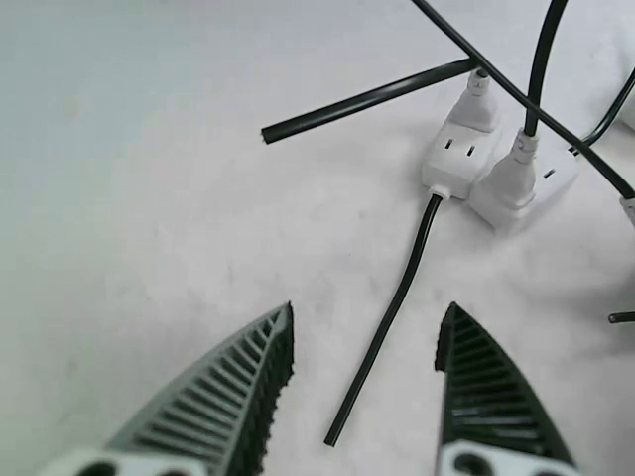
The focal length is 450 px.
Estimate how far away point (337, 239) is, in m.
0.247
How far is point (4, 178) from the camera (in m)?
0.305
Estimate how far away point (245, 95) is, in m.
0.319
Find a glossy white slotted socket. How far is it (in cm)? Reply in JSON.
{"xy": [458, 149], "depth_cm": 24.3}
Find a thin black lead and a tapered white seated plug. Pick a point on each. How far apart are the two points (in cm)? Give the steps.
Thin black lead: at (397, 298), depth ~ 22.3 cm
Tapered white seated plug: at (511, 178), depth ~ 21.1 cm
Gap across the image ~ 7.8 cm
Depth gap = 22.3 - 21.1 = 1.2 cm
Total distance = sqrt(gap across the image**2 + depth gap**2) = sqrt(7.8**2 + 1.2**2) = 7.9 cm
